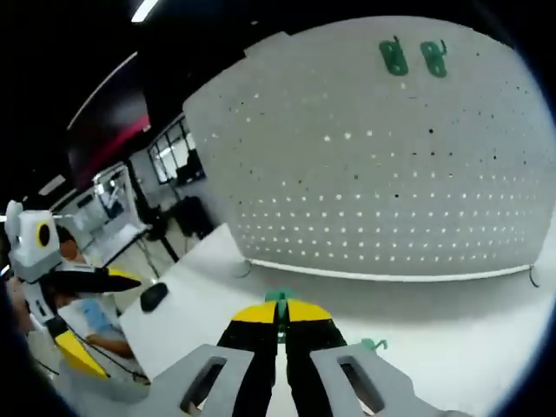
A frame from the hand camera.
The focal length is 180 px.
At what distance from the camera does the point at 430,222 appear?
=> The point at 430,222 sits about 18.6 cm away.
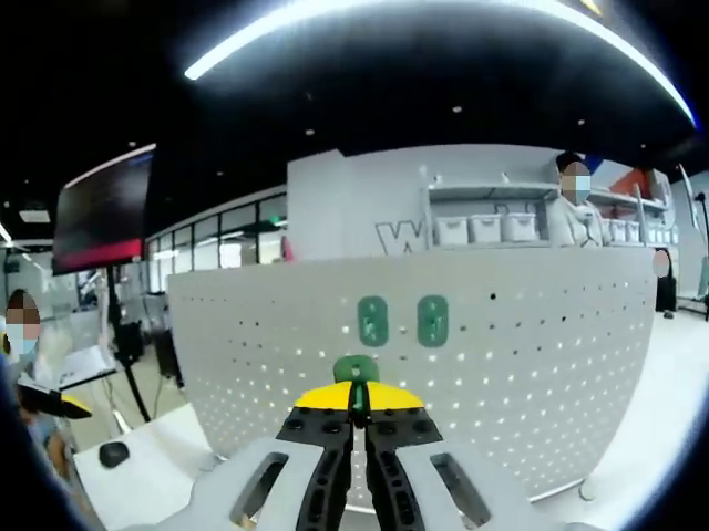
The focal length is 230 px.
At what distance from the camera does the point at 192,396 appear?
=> The point at 192,396 sits about 29.6 cm away.
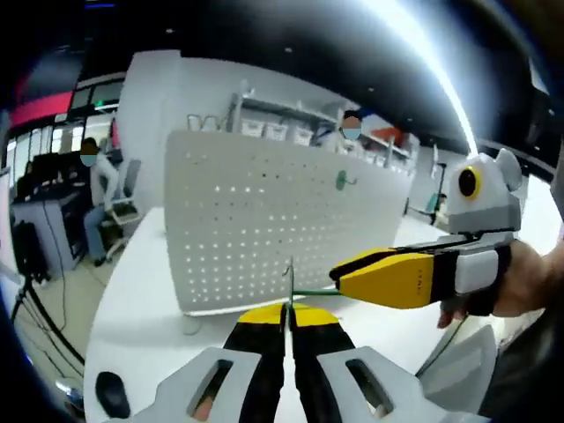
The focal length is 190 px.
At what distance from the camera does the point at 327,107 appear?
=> The point at 327,107 sits about 287.3 cm away.
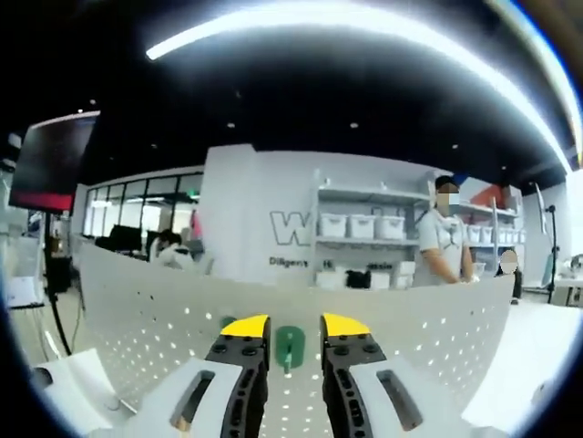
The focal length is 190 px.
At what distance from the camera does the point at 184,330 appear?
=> The point at 184,330 sits about 15.2 cm away.
